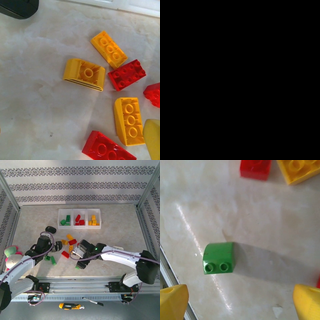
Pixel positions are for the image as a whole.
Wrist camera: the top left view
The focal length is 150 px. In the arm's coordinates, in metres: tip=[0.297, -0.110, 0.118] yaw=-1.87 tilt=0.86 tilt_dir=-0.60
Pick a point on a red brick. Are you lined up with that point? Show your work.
Red brick: pixel (107, 149)
Where the gripper would land if lowered vertically: (44, 126)
Offset right in the picture ≈ 0.078 m
Offset up in the picture ≈ -0.027 m
Picture right, in the arm's axes = (cos(yaw), sin(yaw)) = (cos(-1.87), sin(-1.87)) = (-0.295, -0.956)
Picture up, in the arm's axes = (-sin(yaw), cos(yaw)) = (0.956, -0.295)
Move = offset right × picture right + offset up × picture up = 0.078 × (-0.295, -0.956) + (-0.027) × (0.956, -0.295) = (-0.049, -0.067) m
New position = tip + move = (0.297, -0.110) + (-0.049, -0.067) = (0.248, -0.177) m
Length of the move = √((-0.049)² + (-0.067)²) = 0.083 m
Lined up (within 0.02 m)? 0.083 ≥ 0.02, so no
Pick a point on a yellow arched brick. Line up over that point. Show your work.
Yellow arched brick: pixel (84, 73)
Where the gripper would land if lowered vertically: (44, 126)
Offset right in the picture ≈ 0.046 m
Offset up in the picture ≈ 0.070 m
Picture right, in the arm's axes = (cos(yaw), sin(yaw)) = (cos(-1.87), sin(-1.87)) = (-0.295, -0.956)
Picture up, in the arm's axes = (-sin(yaw), cos(yaw)) = (0.956, -0.295)
Move = offset right × picture right + offset up × picture up = 0.046 × (-0.295, -0.956) + 0.070 × (0.956, -0.295) = (0.053, -0.065) m
New position = tip + move = (0.297, -0.110) + (0.053, -0.065) = (0.350, -0.175) m
Length of the move = √(0.053² + (-0.065)²) = 0.084 m
Lined up before moving (within 0.02 m)? 0.084 ≥ 0.02, so no
